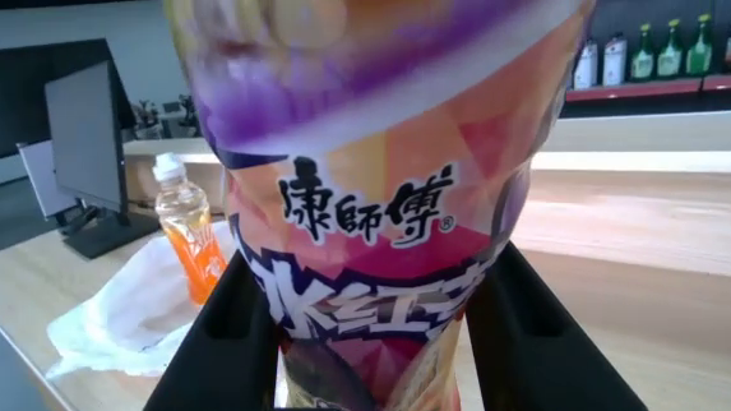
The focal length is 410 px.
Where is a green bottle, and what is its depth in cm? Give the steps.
Pixel: (643, 56)
Edge pixels: (642, 24), (642, 81)
Size in the image = 81 − 24 = 57 px
Physical size ≈ 20.6 cm
Depth = focal length × physical size ÷ size in the image = 410 × 20.6 ÷ 57 = 148.2 cm
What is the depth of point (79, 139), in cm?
95.8
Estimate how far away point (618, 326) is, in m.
0.41
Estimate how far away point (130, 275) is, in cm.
55.0
